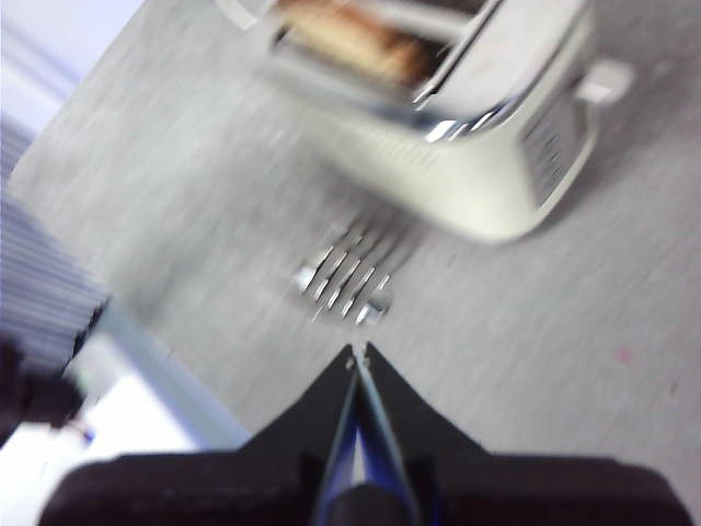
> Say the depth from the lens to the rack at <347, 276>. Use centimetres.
49.4 cm, roughly.
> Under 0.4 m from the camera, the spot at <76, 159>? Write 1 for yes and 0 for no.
0
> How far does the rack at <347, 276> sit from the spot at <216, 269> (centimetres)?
They're about 17.1 cm apart.
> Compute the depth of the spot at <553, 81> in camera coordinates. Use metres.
0.301 m or so.
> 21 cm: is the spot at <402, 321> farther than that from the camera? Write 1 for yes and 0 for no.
1
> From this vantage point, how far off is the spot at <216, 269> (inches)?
22.4 in.
